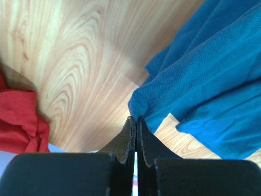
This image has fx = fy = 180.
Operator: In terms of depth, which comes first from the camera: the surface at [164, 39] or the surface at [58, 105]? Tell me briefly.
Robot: The surface at [164, 39].
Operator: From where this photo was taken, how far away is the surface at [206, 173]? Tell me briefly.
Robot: I'd estimate 3 cm.
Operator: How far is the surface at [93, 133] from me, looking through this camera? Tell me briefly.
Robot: Approximately 31 cm.
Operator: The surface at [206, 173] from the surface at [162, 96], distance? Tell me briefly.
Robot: approx 11 cm
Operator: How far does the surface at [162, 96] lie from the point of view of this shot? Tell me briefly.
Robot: 14 cm.
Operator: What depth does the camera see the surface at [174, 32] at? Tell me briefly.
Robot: Estimated at 18 cm.
